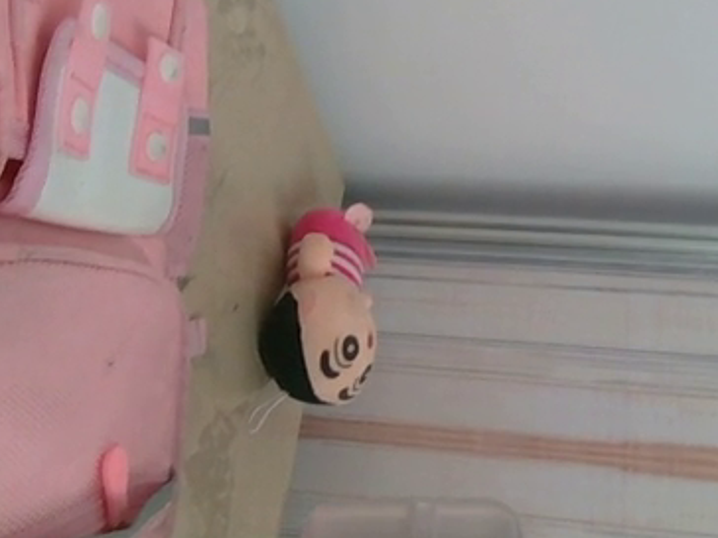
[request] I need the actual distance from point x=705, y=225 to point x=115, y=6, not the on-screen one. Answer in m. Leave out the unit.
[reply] 0.775
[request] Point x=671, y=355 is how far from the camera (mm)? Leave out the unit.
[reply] 824
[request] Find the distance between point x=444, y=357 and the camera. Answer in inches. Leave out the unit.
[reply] 34.4
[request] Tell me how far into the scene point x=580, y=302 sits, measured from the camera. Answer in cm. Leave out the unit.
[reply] 87.2
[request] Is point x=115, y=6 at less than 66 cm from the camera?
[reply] yes
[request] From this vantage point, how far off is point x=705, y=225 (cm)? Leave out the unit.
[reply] 88.5
